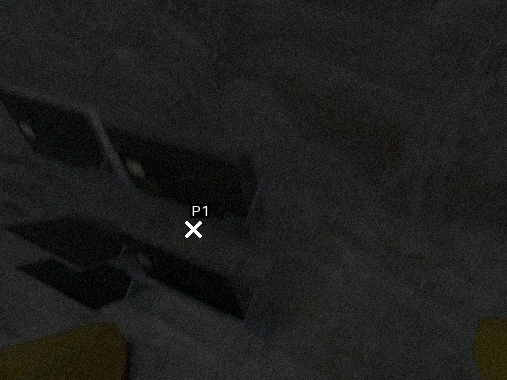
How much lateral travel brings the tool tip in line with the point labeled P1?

81 millimeters left.

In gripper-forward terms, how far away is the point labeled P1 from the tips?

Approx. 179 millimeters.

